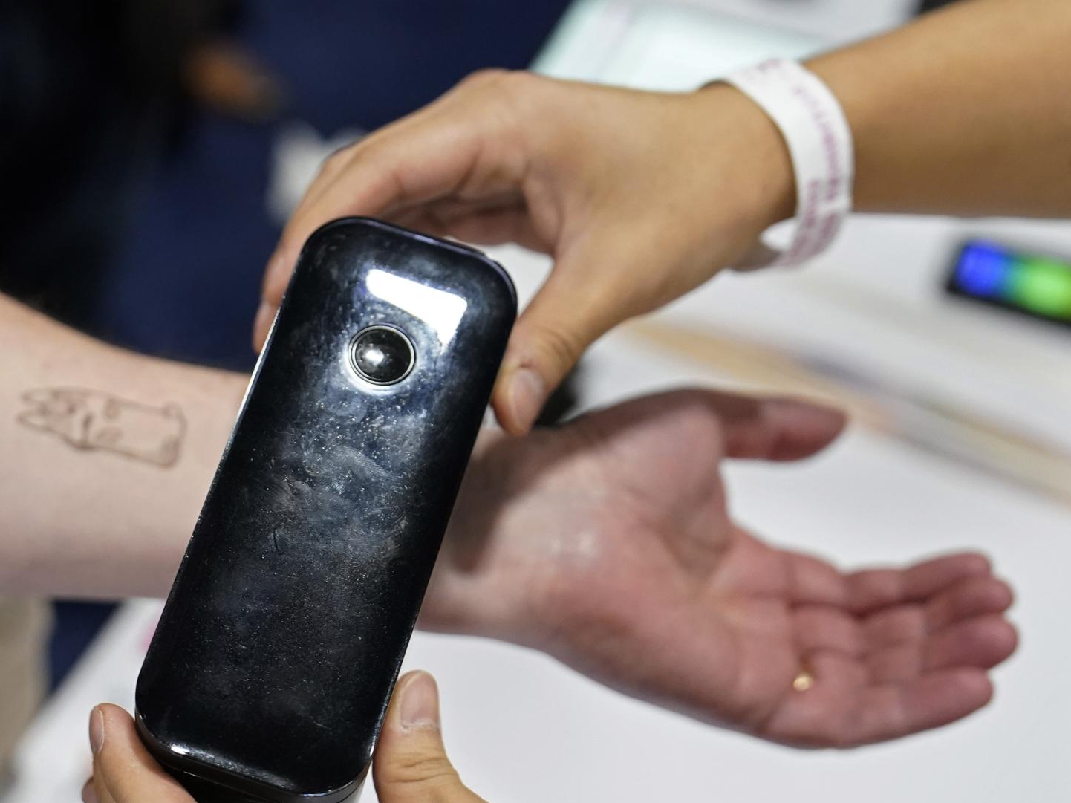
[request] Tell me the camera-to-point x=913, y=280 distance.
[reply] 650 mm.
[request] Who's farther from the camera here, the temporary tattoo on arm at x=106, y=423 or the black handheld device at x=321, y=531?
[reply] The temporary tattoo on arm.
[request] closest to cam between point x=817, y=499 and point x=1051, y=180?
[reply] Point x=1051, y=180.
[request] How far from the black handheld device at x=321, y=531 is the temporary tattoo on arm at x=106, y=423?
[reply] 126 mm.
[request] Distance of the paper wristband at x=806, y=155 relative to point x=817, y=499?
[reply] 160 mm.
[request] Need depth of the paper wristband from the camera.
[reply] 486 mm.
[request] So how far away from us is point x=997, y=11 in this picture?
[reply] 496 mm.
